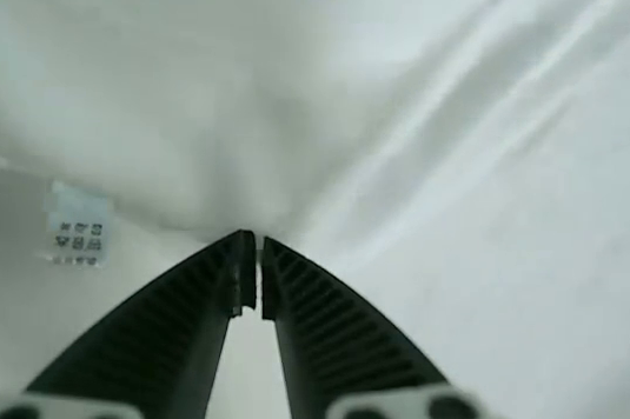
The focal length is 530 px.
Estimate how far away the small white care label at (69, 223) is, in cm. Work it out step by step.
True size ~ 1.9 cm
Opposite edges: (47, 221), (110, 228)
Apparent size = sqrt((110 - 47)**2 + (228 - 221)**2) = 63 px
Depth = focal length * true size / apparent size = 530 * 1.9 / 63 = 16.0 cm
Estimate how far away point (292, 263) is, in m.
0.119
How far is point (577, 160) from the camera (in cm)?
15.0
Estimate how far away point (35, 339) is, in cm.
18.0
